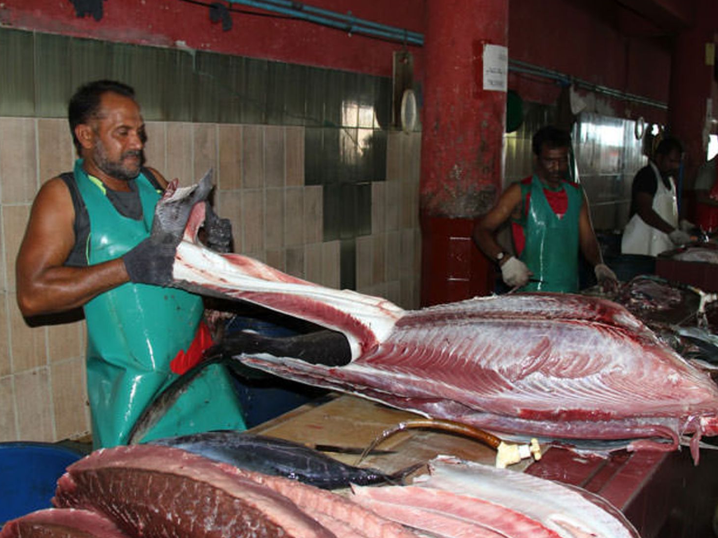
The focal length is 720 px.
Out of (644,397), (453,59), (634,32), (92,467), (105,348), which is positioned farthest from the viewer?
(634,32)

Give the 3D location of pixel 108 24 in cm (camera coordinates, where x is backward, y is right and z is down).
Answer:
(-378, -131, -128)

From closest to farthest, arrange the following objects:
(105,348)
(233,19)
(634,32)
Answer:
(105,348), (233,19), (634,32)

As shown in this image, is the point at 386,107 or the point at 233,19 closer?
the point at 233,19

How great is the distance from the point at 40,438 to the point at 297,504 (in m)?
2.85

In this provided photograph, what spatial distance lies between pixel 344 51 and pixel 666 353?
4315mm

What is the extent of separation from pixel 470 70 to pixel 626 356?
13.6 feet

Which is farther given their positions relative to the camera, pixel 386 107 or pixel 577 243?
pixel 386 107

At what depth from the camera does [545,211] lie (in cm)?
470

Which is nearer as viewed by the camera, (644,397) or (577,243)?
(644,397)

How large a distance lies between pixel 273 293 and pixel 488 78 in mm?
4117

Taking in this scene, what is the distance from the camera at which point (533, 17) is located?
8.51 metres

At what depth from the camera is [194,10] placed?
4279 mm

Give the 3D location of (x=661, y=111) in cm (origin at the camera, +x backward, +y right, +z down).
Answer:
(-1414, 592, -308)

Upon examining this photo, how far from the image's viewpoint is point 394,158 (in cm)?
638

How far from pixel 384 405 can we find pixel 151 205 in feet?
3.71

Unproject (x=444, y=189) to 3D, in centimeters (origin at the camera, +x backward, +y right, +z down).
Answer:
(-582, 69, -64)

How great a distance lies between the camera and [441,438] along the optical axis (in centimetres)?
205

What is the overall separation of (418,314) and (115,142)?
1.26m

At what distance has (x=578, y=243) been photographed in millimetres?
4879

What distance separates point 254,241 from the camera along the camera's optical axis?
482 cm

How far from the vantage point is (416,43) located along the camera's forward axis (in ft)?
21.0

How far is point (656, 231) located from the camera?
6584mm
